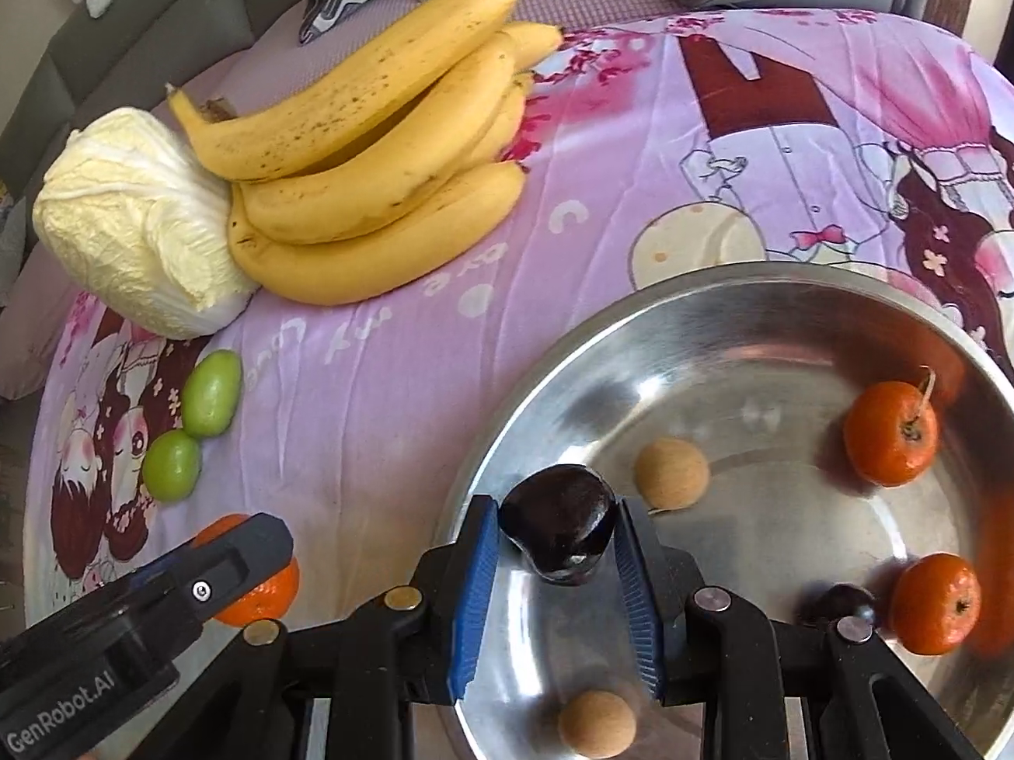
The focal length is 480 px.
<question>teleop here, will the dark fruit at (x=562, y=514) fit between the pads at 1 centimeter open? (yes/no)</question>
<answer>no</answer>
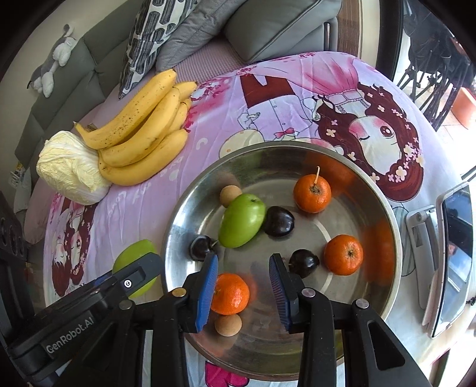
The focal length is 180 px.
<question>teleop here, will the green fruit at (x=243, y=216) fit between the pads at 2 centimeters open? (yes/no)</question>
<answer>no</answer>
